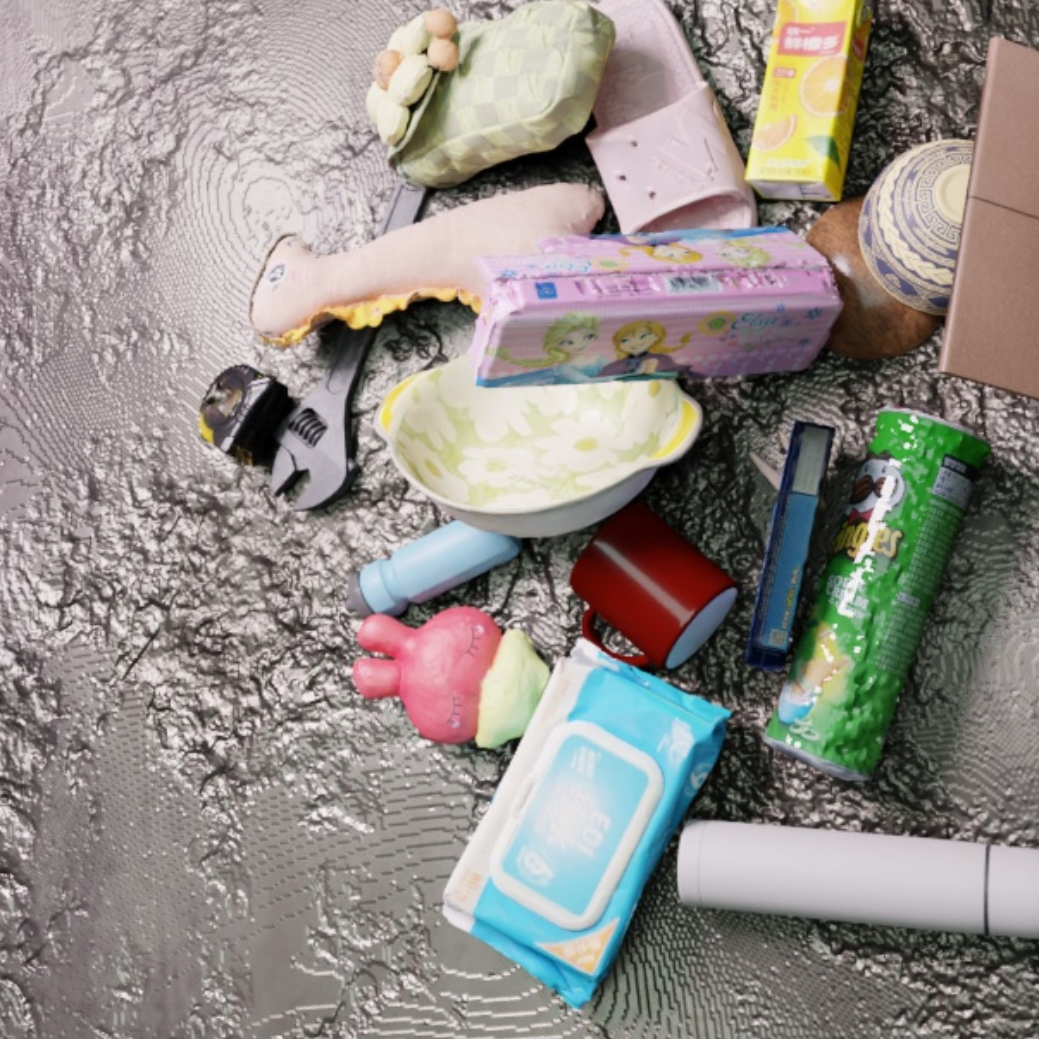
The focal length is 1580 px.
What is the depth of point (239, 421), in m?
1.12
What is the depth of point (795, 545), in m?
0.96
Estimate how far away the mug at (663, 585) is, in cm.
101.8
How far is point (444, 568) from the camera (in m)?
1.06
